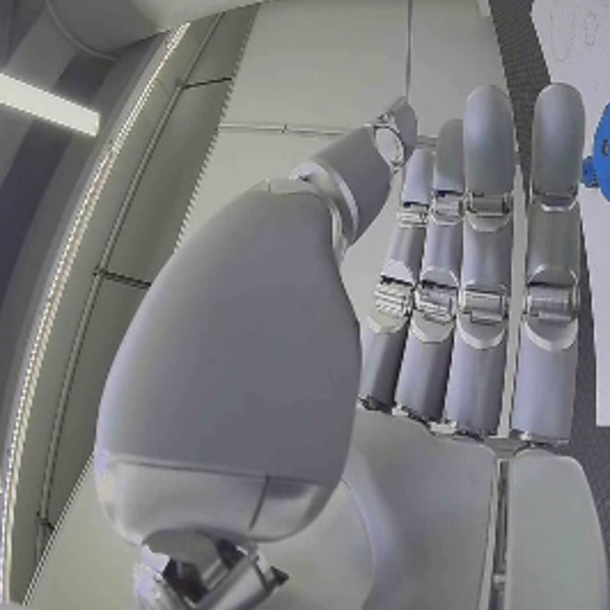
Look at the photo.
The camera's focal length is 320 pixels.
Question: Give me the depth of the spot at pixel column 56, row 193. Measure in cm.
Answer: 140

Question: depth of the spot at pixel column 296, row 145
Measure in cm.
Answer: 104

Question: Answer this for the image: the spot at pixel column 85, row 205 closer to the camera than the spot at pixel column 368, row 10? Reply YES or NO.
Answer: NO

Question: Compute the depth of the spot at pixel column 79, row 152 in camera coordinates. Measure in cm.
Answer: 138

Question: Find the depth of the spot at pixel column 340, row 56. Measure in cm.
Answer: 106

